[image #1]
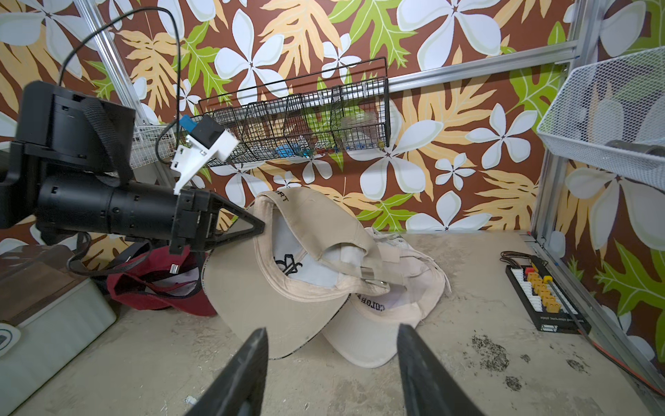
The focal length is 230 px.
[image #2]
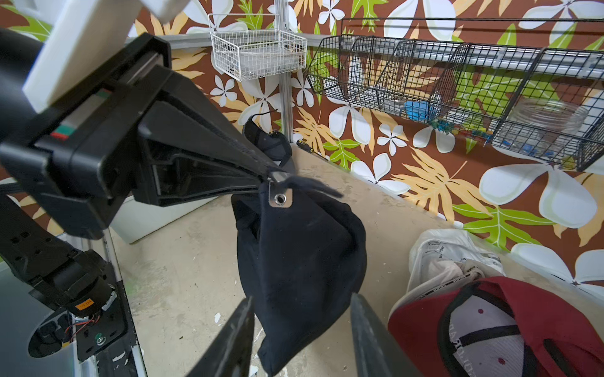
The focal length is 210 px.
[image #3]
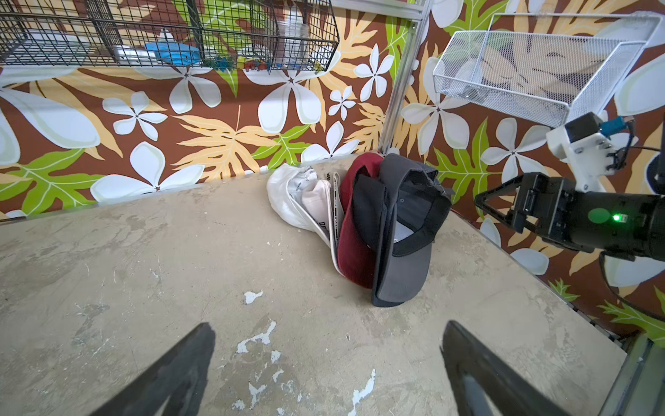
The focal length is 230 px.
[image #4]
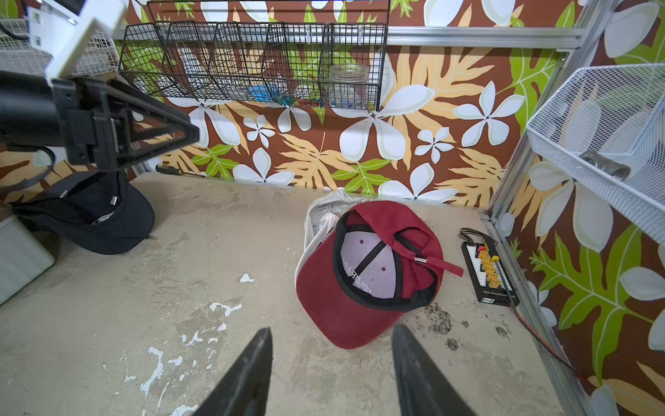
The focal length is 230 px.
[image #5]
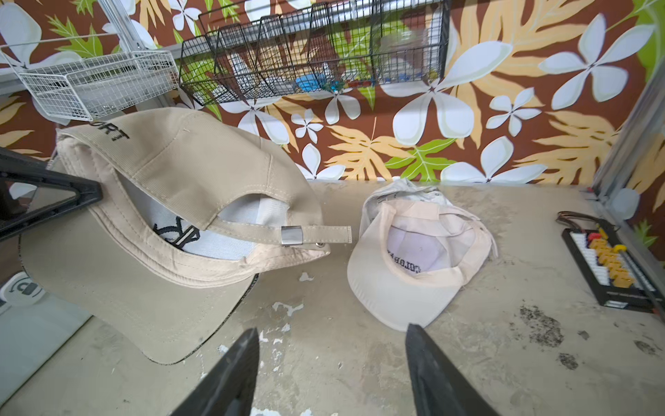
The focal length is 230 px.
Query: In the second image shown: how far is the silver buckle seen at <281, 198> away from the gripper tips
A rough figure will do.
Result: Looks like 6 centimeters.
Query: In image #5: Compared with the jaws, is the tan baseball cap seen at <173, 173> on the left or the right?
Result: For the tan baseball cap seen at <173, 173>, it's left.
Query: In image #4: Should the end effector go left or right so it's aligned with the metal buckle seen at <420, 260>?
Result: Right.
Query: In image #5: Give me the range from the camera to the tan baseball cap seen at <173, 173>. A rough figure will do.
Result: 20 centimeters or so.
